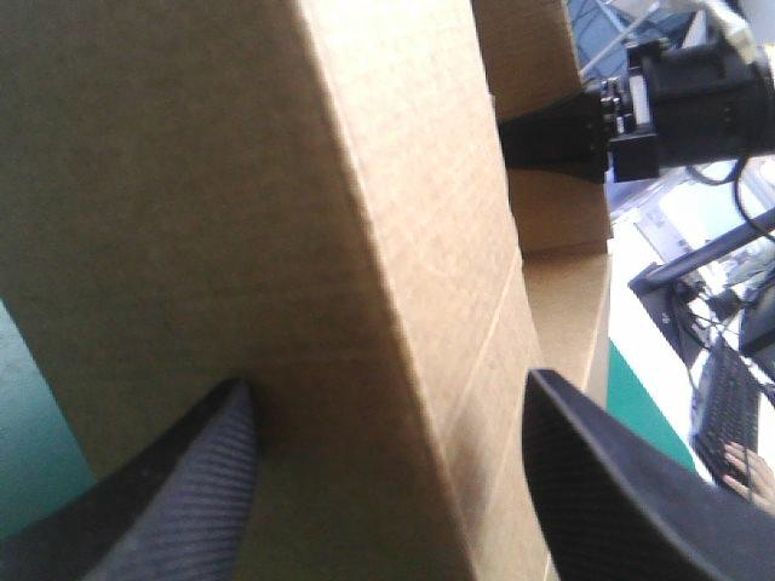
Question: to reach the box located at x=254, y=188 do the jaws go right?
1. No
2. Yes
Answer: 1. No

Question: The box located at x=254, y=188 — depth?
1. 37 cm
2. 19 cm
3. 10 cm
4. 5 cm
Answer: 3. 10 cm

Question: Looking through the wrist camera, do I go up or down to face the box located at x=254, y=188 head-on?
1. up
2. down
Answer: 1. up

